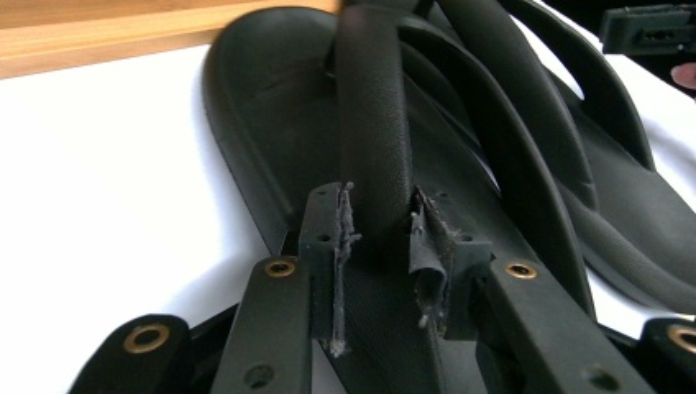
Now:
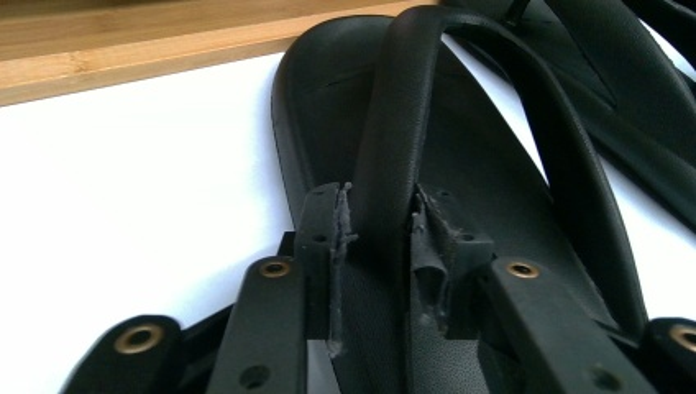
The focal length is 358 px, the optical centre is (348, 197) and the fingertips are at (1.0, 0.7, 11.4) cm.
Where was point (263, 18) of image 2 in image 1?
[133, 10]
